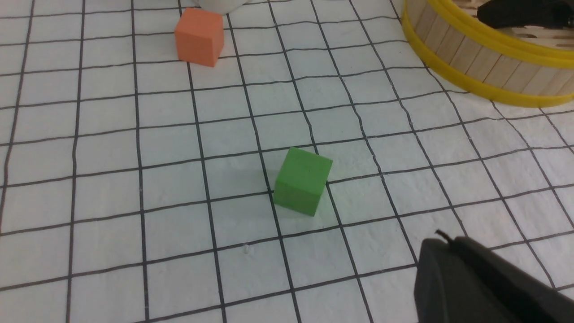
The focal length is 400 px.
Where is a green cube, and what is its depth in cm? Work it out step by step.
Location: (306, 168)
Edges: (291, 209), (310, 153)
Size in the image = sqrt((310 - 291)^2 + (209 - 153)^2) = 59 px
Real size ≈ 4.6 cm
Depth = focal length * real size / size in the image = 400 * 4.6 / 59 = 31.2 cm
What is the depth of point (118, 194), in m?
0.305
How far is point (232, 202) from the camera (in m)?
0.311
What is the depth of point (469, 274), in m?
0.096
